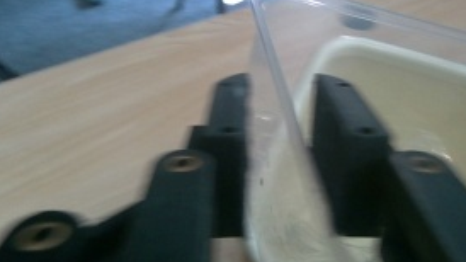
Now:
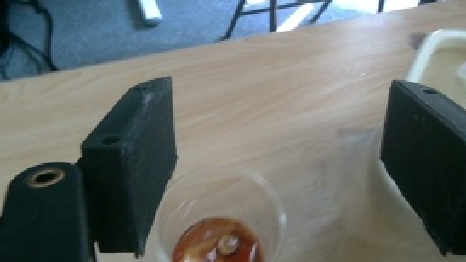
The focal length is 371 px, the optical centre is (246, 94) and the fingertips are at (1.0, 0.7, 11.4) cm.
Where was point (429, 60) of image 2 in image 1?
[324, 67]
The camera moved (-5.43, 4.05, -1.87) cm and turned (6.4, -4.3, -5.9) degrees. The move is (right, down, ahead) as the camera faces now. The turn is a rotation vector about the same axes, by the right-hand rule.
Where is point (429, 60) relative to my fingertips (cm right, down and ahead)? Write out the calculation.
Match in image 1: (324, 67)
Lens distortion: small
Corrected for the turn = (324, 67) rotated by (-6.4, 4.3, 5.9) degrees = (354, 118)
Shift in x = 354 - 429 = -75 px
Pixels from centre = 354 - 246 = 108 px
Depth = (focal length * move right - pixels from centre * move ahead) / shift = (371 * (-5.43) - 108 * (-1.87)) / (-75) = (-2014.53 - (-201.96)) / (-75) = -1812.57 / (-75) = 24.2 cm
Right of the camera = (x - centre x) * depth / focal length = (429 - 246) * 24.2 / 371 = 11.9 cm
Down from the camera = (y - centre y) * depth / focal length = (60 - 94) * 24.2 / 371 = -2.2 cm
From the fingertips = (right, down, depth) - fingertips = (11.9, -2.2, 24.2) - (1.0, 0.7, 11.4) = (10.9, -2.9, 12.8) cm
If I closed now, would that point be between the fingertips? no
